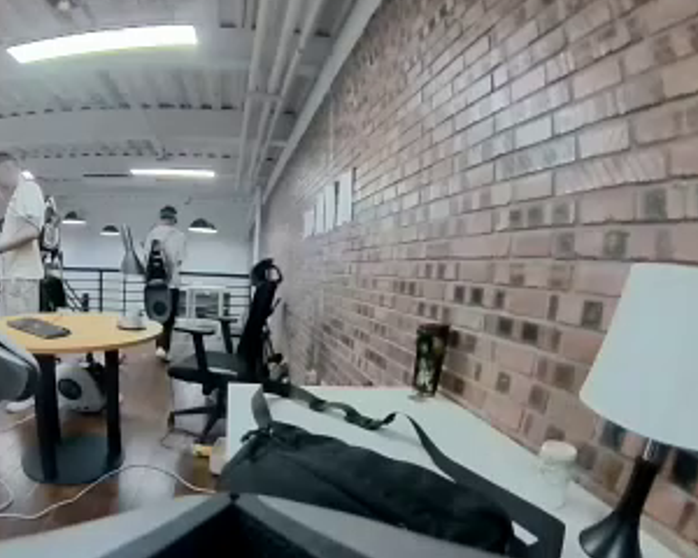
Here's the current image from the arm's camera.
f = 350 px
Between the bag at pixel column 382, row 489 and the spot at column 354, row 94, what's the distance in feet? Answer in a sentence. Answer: Measured point to point, the bag at pixel column 382, row 489 and the spot at column 354, row 94 are 6.4 feet apart.
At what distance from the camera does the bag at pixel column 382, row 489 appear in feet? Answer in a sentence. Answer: From the viewpoint of this photo, the bag at pixel column 382, row 489 is 1.3 feet away.
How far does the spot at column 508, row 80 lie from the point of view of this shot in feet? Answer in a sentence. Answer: The distance from the camera to the spot at column 508, row 80 is 2.7 feet.
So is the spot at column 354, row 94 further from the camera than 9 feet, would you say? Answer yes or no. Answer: No
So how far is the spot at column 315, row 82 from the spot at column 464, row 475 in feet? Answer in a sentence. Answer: In the real scene, the spot at column 315, row 82 and the spot at column 464, row 475 are separated by 9.9 feet, point to point.
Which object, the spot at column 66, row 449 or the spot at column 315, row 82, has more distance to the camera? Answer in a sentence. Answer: Of the spot at column 66, row 449 and the spot at column 315, row 82, the more remote from the camera is the spot at column 315, row 82.
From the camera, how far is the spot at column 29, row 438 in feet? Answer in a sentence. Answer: By my estimate, the spot at column 29, row 438 is 4.4 feet from the camera.
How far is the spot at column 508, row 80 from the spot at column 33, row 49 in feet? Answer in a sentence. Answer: The spot at column 508, row 80 and the spot at column 33, row 49 are 7.8 feet apart.
